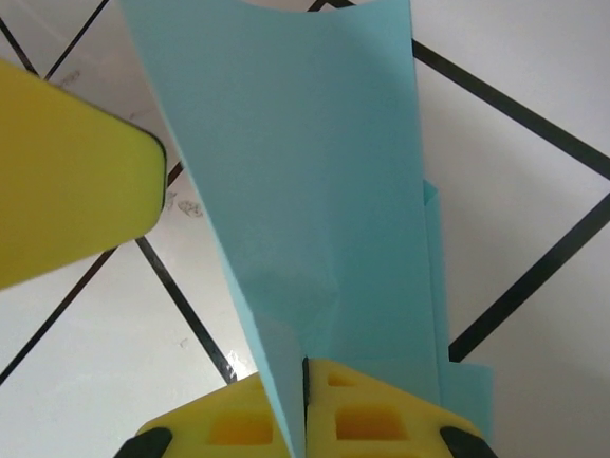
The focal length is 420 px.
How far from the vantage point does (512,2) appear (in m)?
0.106

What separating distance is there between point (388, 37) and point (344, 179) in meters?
0.043

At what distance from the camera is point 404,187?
0.106m

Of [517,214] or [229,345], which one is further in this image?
[229,345]

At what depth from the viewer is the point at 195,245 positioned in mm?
131

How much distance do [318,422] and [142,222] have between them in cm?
4.1

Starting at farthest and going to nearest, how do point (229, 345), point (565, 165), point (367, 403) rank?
point (229, 345) > point (565, 165) > point (367, 403)

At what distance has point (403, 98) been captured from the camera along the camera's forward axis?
0.112 m

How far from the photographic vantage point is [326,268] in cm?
10.9

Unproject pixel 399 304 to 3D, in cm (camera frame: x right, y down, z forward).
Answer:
(2.2, 1.8, 9.9)

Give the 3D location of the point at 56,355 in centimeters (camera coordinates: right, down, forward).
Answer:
(-8.9, 4.5, 14.5)

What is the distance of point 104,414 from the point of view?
131 millimetres

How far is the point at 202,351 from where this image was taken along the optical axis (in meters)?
0.121

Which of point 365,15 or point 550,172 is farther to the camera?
point 365,15

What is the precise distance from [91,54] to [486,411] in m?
0.196

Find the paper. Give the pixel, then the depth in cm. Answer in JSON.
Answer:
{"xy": [308, 183], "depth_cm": 11.7}

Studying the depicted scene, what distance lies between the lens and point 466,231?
98 mm

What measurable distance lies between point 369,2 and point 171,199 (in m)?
0.087
